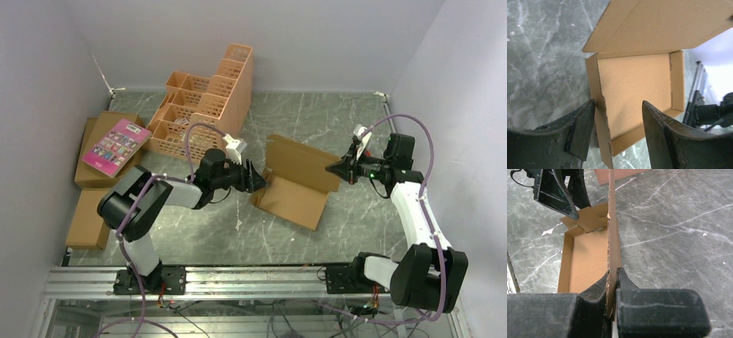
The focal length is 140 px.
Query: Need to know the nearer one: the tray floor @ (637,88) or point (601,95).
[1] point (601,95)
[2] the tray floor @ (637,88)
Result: 1
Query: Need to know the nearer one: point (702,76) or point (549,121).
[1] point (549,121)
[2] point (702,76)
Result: 1
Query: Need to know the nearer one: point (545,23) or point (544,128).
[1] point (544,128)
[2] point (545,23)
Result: 1
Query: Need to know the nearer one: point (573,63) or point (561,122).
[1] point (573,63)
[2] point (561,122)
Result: 2
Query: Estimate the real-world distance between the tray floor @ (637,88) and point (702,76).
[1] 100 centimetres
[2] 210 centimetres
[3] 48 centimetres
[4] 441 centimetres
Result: 3
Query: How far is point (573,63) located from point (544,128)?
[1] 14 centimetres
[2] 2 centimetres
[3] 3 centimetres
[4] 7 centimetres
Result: 1
